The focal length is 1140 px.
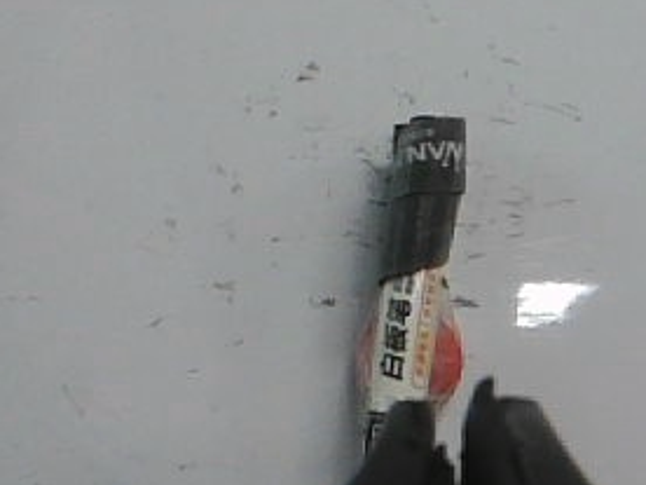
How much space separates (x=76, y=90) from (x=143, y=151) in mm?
27

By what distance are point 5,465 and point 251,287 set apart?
0.08 m

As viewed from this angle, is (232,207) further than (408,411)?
Yes

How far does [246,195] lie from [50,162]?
0.06 m

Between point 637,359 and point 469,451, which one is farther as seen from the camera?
point 637,359

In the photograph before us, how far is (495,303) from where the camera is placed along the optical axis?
1.081ft

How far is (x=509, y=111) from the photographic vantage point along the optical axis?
13.21 inches

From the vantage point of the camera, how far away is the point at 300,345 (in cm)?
33.2

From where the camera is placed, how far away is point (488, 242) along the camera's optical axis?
332 millimetres

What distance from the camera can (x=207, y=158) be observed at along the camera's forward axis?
1.124 ft

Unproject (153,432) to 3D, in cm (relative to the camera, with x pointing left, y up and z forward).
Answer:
(4.7, -5.3, 33.4)

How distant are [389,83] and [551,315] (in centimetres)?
8.4

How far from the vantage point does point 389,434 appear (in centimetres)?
11.7

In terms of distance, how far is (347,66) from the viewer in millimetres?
342

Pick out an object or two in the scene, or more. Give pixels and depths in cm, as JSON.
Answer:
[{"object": "marker", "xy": [415, 298], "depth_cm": 30.3}]

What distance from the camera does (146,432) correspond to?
33.4 centimetres

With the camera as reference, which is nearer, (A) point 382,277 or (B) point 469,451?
(B) point 469,451

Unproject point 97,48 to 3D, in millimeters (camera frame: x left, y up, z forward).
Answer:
(66, 58, 351)
